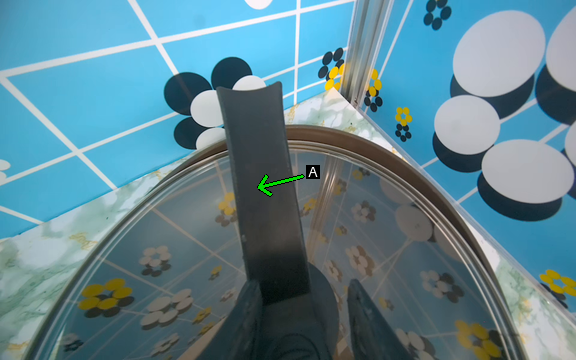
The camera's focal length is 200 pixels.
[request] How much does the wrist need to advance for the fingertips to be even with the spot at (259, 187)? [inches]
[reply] Around 1.0 inches.
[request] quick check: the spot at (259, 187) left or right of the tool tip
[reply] Left.
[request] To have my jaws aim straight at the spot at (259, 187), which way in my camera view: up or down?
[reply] Up.
